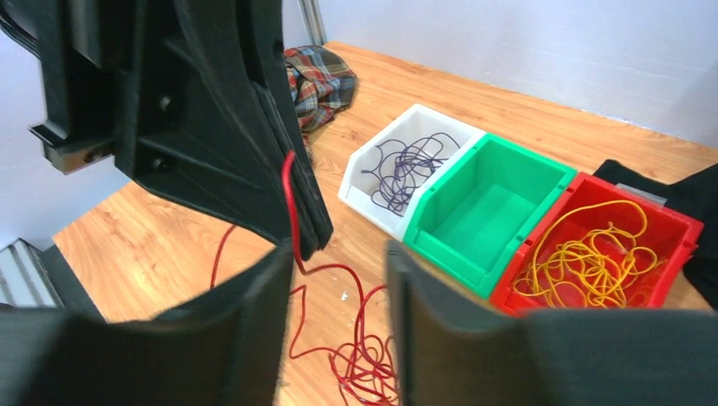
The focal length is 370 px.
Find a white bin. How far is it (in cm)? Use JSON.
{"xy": [420, 122], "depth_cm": 54.1}
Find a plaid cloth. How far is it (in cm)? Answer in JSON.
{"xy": [320, 75], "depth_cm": 69.2}
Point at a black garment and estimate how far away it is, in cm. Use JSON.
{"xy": [692, 194], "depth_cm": 37.5}
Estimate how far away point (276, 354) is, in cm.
12.3
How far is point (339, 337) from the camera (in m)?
0.422
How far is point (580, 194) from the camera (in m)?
0.417
